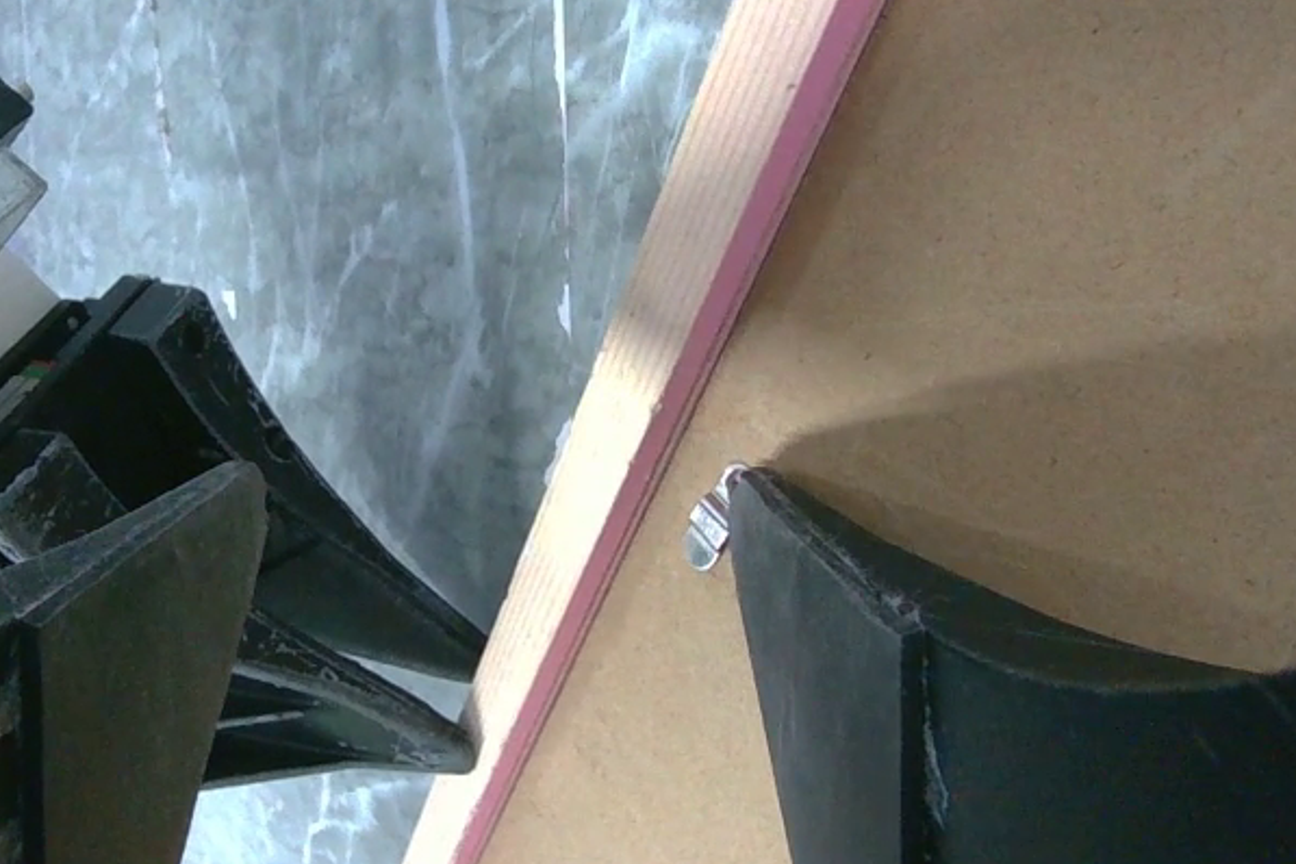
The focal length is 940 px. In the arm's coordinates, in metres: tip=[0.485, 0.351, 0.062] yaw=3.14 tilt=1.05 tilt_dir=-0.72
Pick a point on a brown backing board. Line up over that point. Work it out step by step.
Brown backing board: pixel (1082, 354)
Where the gripper would land: (613, 452)
Offset right in the image: about 0.068 m
Offset up in the image: about 0.028 m
Image right, in the arm's axes = (cos(yaw), sin(yaw)) = (cos(3.14), sin(3.14)) = (-1.000, 0.002)
Image up, in the arm's axes = (-sin(yaw), cos(yaw)) = (-0.002, -1.000)
Move = offset right * image right + offset up * image up = 0.068 * (-1.000, 0.002) + 0.028 * (-0.002, -1.000) = (-0.068, -0.028) m
Goal = tip + move = (0.485, 0.351) + (-0.068, -0.028) = (0.417, 0.323) m
Length of the move = sqrt((-0.068)^2 + (-0.028)^2) = 0.074 m
Already lined up (within 0.02 m)? 0.074 >= 0.02, so no
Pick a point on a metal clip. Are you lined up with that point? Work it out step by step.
Metal clip: pixel (704, 539)
Where the gripper would land: (613, 452)
Offset right in the image: about 0.014 m
Offset up in the image: about -0.014 m
Image right, in the arm's axes = (cos(yaw), sin(yaw)) = (cos(3.14), sin(3.14)) = (-1.000, 0.002)
Image up, in the arm's axes = (-sin(yaw), cos(yaw)) = (-0.002, -1.000)
Move = offset right * image right + offset up * image up = 0.014 * (-1.000, 0.002) + (-0.014) * (-0.002, -1.000) = (-0.014, 0.014) m
Goal = tip + move = (0.485, 0.351) + (-0.014, 0.014) = (0.471, 0.365) m
Length of the move = sqrt((-0.014)^2 + 0.014^2) = 0.01980 m
Lined up (within 0.02 m)? 0.01980 < 0.02, so yes
